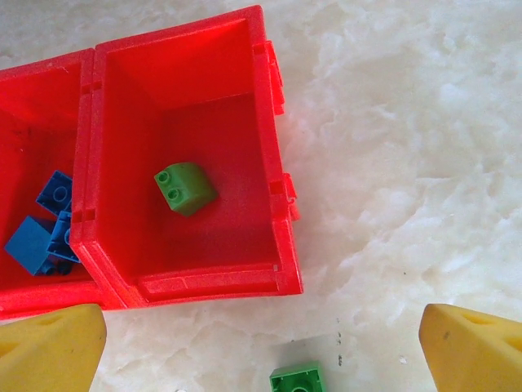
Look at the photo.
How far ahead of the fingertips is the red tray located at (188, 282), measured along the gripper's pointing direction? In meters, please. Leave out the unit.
0.09
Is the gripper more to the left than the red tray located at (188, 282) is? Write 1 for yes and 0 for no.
0
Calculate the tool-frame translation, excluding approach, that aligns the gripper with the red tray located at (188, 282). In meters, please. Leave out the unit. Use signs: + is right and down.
(-0.05, 0.07)
